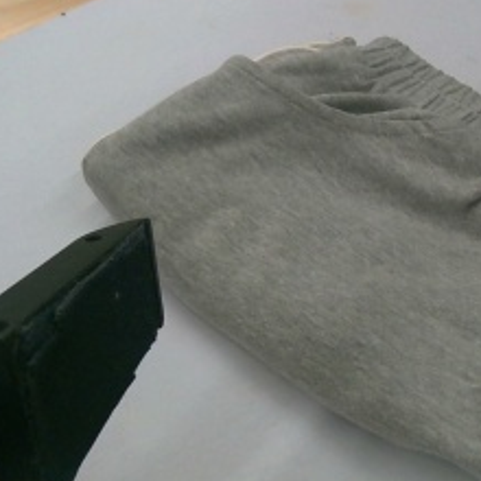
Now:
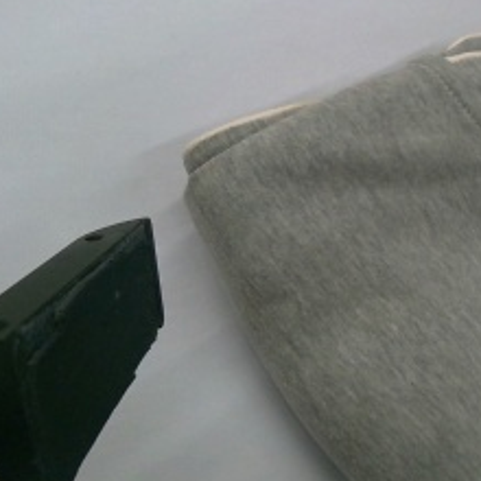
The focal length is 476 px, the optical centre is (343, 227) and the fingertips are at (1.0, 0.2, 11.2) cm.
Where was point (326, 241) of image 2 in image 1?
[179, 182]
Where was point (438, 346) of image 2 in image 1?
[266, 229]
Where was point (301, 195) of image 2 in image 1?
[157, 158]
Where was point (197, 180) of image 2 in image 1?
[86, 162]
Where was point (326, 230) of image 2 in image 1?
[178, 176]
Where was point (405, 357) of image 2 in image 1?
[242, 239]
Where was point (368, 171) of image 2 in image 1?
[202, 135]
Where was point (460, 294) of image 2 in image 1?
[283, 198]
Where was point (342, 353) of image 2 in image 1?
[198, 245]
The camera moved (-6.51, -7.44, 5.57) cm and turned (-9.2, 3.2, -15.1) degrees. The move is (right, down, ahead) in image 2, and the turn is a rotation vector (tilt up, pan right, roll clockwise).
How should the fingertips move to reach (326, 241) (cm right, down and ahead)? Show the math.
Match in image 1: (179, 182)
Lens distortion: small
Corrected for the turn = (179, 182) rotated by (9.2, -3.2, 15.1) degrees = (171, 54)
Parallax in y = 54 − 241 = -187 px
Pixels from centre = 54 − 227 = -173 px
Depth = (focal length × move down − pixels from centre × move ahead) ÷ parallax = (476 × (-7.44) − (-173) × 5.57) ÷ (-187) = (-3541.44 − (-963.61)) ÷ (-187) = -2577.83 ÷ (-187) = 13.8 cm
Right of the camera = (x − centre x) × depth ÷ focal length = (326 − 343) × 13.8 ÷ 476 = -0.5 cm
Down from the camera = (y − centre y) × depth ÷ focal length = (241 − 227) × 13.8 ÷ 476 = 0.4 cm
Offset = (right, down, depth) − fingertips = (-0.5, 0.4, 13.8) − (1.0, 0.2, 11.2) = (-1.5, 0.2, 2.6) cm
Would closing now pinch that exact spot? no
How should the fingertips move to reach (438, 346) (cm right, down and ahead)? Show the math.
Match in image 1: (266, 229)
Lens distortion: small
Corrected for the turn = (266, 229) rotated by (9.2, -3.2, 15.1) degrees = (250, 128)
Parallax in y = 128 − 346 = -218 px
Pixels from centre = 128 − 227 = -99 px
Depth = (focal length × move down − pixels from centre × move ahead) ÷ parallax = (476 × (-7.44) − (-99) × 5.57) ÷ (-218) = (-3541.44 − (-551.43)) ÷ (-218) = -2990.01 ÷ (-218) = 13.7 cm
Right of the camera = (x − centre x) × depth ÷ focal length = (438 − 343) × 13.7 ÷ 476 = 2.7 cm
Down from the camera = (y − centre y) × depth ÷ focal length = (346 − 227) × 13.7 ÷ 476 = 3.4 cm
Offset = (right, down, depth) − fingertips = (2.7, 3.4, 13.7) − (1.0, 0.2, 11.2) = (1.7, 3.2, 2.5) cm
Would closing now pinch that exact spot? no
